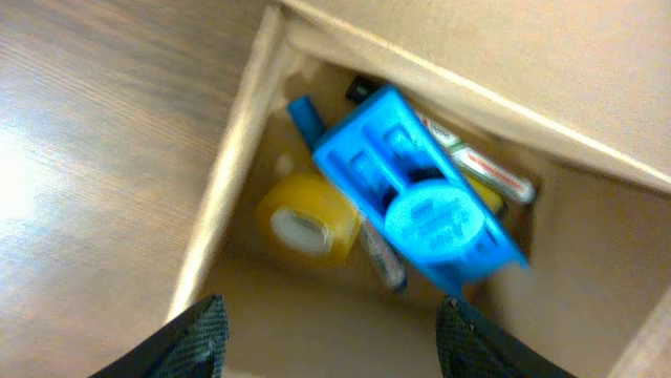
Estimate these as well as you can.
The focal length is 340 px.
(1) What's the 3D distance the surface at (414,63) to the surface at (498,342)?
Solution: 7.8 centimetres
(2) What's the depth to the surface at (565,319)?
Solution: 18.2 centimetres
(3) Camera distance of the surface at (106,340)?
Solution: 23.4 centimetres
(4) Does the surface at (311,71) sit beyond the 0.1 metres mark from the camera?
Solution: yes
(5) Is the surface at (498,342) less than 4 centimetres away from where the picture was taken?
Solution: no
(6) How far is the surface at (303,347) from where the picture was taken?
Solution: 16.9 centimetres
